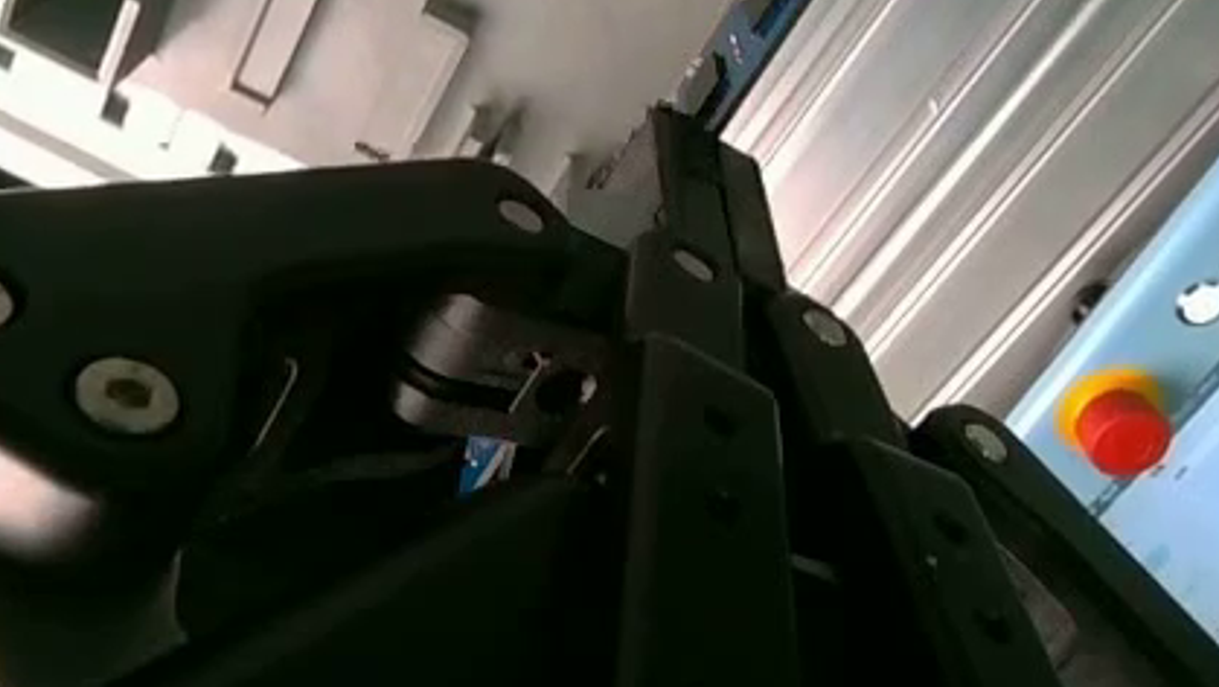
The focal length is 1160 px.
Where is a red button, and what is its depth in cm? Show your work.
Position in the image: (1124, 435)
Edge pixels: (1090, 401), (1154, 465)
Size in the image = √((1154 − 1090)² + (465 − 401)²) = 91 px
Actual size ≈ 3.0 cm
Distance = focal length × actual size / size in the image = 1160 × 3.0 / 91 = 38.2 cm
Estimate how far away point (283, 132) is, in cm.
39.0
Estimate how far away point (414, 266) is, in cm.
10.3
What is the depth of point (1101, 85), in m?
0.385
